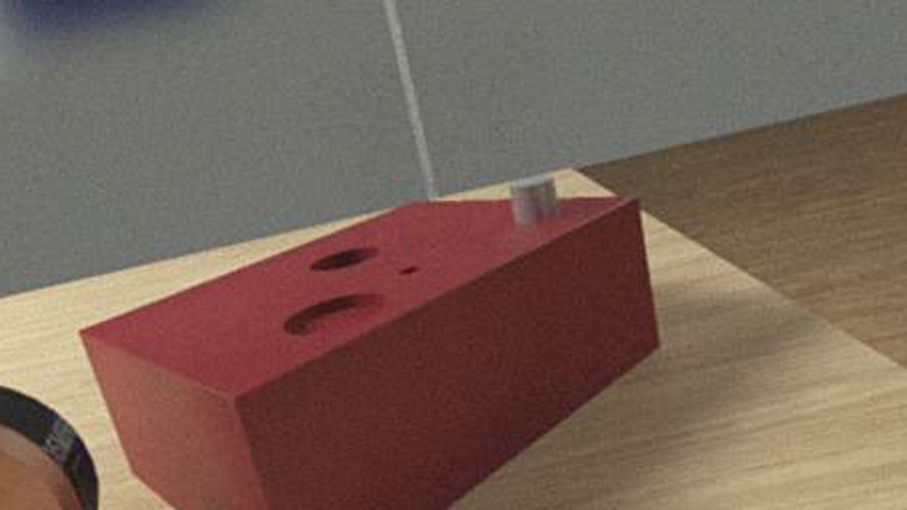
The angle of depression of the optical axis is 15°.
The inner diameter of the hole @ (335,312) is 3.7 centimetres.
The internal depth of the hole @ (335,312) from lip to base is 0.5 centimetres.
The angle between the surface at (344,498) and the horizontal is 90°.
